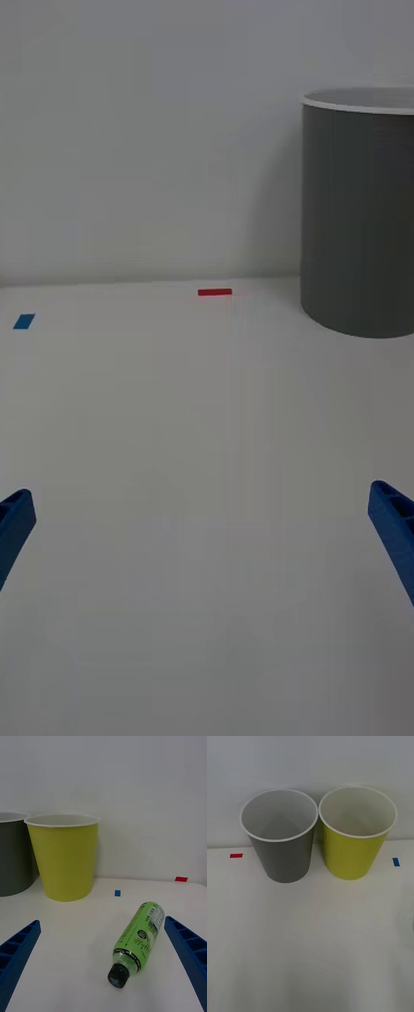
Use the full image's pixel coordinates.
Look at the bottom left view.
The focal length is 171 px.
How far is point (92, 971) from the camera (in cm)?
31.5
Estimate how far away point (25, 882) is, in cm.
54.7
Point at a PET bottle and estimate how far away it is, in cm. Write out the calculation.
Pixel: (140, 939)
Edge pixels: (119, 938), (150, 951)
Span in pixels = sqrt((150 - 119)^2 + (951 - 938)^2) = 34 px
True span ≈ 6.1 cm
Distance = focal length * true span / span in pixels = 171 * 6.1 / 34 = 30.7 cm
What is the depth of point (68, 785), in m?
0.51
